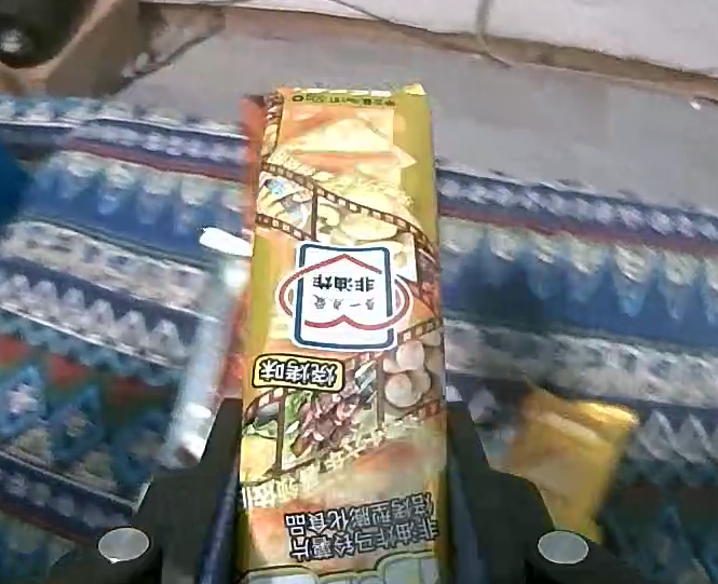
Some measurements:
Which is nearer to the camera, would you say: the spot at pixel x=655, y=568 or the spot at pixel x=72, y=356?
the spot at pixel x=655, y=568
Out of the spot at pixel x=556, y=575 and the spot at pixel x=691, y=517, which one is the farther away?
the spot at pixel x=691, y=517
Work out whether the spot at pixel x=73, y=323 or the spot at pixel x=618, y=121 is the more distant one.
the spot at pixel x=618, y=121
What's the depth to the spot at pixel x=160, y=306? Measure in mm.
335mm
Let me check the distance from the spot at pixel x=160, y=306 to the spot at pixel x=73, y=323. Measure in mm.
48mm
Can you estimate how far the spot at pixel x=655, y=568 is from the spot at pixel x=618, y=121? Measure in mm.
714mm
